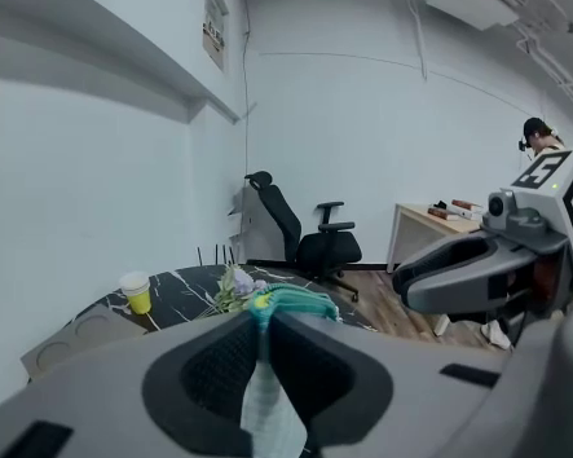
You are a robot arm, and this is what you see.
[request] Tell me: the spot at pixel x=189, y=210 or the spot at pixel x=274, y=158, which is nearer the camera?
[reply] the spot at pixel x=189, y=210
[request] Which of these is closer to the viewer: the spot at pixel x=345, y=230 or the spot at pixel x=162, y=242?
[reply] the spot at pixel x=162, y=242
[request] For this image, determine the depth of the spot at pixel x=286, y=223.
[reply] 60.1 inches
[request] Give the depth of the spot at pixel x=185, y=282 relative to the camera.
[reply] 22.9 inches
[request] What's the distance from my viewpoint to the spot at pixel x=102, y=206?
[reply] 17.1 inches
